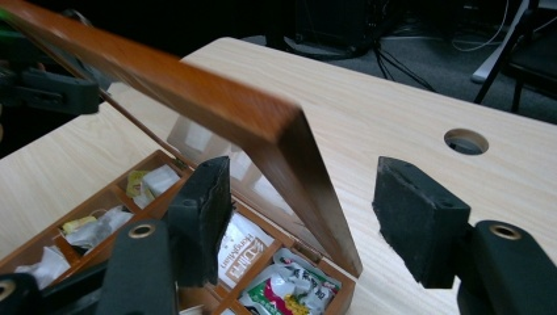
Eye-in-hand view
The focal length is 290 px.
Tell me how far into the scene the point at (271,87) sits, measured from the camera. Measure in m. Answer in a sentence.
The camera sees the point at (271,87) at a depth of 0.493 metres.
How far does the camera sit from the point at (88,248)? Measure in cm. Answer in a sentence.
Relative to the camera, the point at (88,248) sits at a depth of 26.4 centimetres.
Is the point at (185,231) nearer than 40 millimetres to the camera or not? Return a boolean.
false
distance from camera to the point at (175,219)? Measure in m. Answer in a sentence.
The point at (175,219) is at a depth of 0.070 metres.
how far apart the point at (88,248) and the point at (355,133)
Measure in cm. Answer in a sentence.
Measured point to point, the point at (88,248) and the point at (355,133) are 33.1 centimetres apart.
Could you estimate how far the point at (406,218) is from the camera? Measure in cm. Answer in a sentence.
The estimated depth of the point at (406,218) from the camera is 7.4 centimetres.
